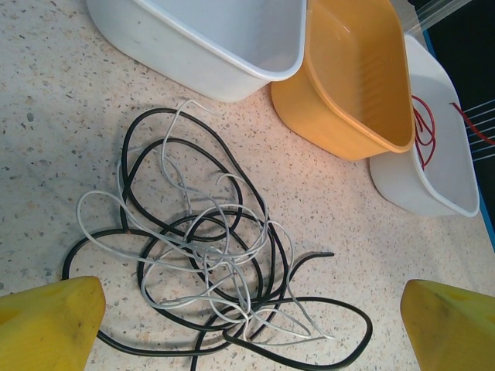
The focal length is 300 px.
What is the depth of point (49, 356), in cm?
7.1
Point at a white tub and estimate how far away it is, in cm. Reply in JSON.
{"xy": [192, 55], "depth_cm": 19.6}
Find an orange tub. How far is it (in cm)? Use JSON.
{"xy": [356, 85], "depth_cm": 40.0}
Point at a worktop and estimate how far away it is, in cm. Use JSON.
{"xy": [61, 93], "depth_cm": 18.7}
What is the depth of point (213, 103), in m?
0.26
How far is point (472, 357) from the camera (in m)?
0.07
